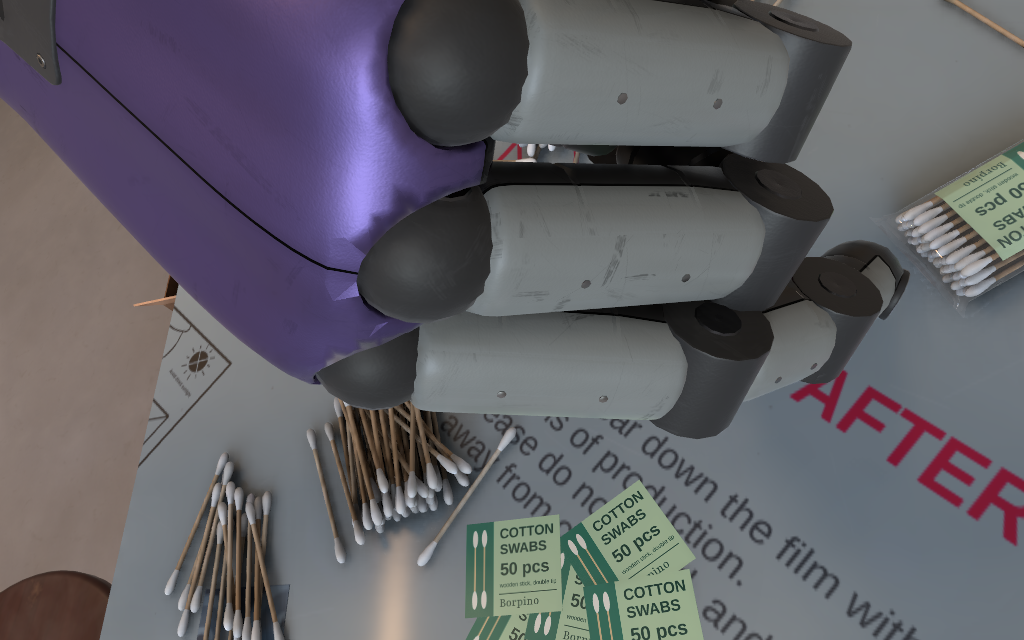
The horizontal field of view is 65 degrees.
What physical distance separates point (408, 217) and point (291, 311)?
3.5cm

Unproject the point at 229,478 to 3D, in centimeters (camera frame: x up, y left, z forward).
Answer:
(-8.2, 14.7, 41.8)

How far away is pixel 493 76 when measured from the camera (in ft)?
0.412

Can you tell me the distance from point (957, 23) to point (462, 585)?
352 millimetres

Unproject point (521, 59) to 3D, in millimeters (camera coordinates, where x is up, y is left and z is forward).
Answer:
(42, -2, 129)

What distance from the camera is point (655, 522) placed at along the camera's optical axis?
13.11 inches

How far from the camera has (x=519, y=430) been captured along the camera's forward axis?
0.375 metres

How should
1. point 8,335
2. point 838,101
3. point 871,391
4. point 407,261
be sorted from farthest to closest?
point 8,335, point 838,101, point 871,391, point 407,261

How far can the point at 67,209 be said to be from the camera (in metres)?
1.656

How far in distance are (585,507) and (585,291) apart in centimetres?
20.4

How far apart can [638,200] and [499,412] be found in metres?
0.058

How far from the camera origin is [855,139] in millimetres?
380

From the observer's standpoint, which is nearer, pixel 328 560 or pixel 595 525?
pixel 595 525

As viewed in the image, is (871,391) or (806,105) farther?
(871,391)

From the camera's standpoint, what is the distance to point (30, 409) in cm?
142.0

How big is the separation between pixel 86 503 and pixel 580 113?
1.361m

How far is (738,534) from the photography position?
320mm

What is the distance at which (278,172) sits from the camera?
5.44 inches

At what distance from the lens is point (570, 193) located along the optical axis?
15.7 cm

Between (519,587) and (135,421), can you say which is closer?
(519,587)

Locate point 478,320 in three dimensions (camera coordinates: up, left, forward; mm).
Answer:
(0, 7, 174)

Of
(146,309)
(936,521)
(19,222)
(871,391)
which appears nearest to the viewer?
(936,521)

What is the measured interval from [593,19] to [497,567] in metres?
0.266
